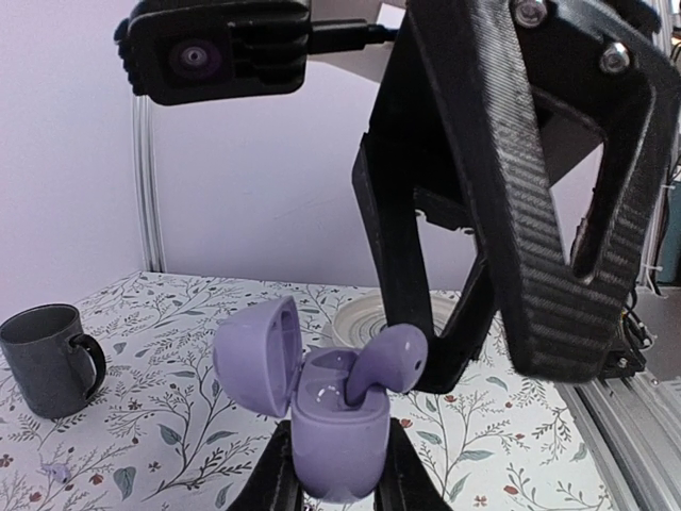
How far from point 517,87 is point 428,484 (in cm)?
7.5

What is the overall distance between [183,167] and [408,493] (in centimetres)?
71.5

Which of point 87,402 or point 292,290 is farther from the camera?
point 292,290

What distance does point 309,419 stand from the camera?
0.200 feet

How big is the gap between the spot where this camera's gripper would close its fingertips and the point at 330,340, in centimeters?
33.9

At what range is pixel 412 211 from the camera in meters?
0.11

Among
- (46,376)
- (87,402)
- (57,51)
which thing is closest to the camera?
(46,376)

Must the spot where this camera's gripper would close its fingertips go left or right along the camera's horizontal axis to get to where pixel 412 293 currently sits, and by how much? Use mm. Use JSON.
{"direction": "right", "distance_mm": 20}

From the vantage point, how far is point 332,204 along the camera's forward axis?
62.6 cm

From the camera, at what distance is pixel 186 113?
0.63 meters

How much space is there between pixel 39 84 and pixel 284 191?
469mm

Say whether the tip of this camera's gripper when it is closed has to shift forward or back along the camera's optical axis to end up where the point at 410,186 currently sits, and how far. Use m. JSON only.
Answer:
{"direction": "forward", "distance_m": 0.020}

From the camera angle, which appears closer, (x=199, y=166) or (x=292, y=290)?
(x=292, y=290)

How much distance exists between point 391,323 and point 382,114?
0.07 m

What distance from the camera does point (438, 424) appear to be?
0.28 metres

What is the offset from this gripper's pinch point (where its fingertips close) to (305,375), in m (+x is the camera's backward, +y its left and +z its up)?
(0.021, 0.007, 0.026)

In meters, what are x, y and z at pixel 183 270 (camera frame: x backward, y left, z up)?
(-0.724, 0.327, -0.043)

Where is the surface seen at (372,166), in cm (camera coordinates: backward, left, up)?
(-11.4, -1.1, 2.7)

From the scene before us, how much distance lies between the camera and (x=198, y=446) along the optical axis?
0.814 ft

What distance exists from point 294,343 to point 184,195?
26.75 inches

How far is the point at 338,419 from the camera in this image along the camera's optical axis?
60 millimetres

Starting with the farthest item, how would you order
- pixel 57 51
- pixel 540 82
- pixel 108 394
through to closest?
pixel 57 51, pixel 108 394, pixel 540 82

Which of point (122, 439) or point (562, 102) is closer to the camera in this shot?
point (562, 102)

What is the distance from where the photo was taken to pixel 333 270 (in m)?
0.66

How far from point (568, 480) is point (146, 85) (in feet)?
1.09

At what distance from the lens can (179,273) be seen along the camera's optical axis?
2.386 ft

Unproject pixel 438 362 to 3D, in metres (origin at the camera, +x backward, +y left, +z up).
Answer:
(-0.089, -0.027, -0.029)
